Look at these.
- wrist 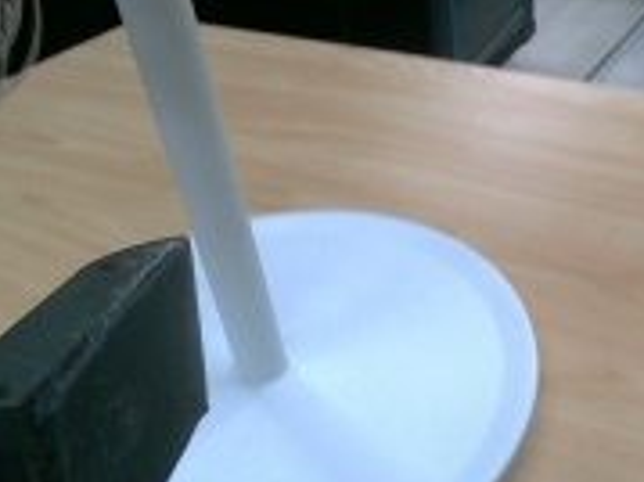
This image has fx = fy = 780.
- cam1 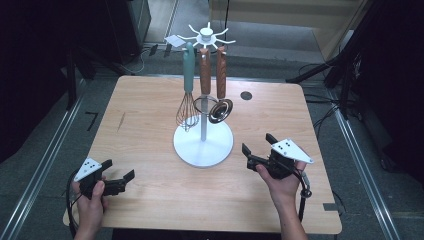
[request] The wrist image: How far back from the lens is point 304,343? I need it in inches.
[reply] 12.3 in
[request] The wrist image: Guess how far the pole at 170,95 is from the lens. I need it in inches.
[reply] 9.2 in
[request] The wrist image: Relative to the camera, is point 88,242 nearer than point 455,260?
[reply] No
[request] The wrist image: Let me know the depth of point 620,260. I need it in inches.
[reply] 13.2 in
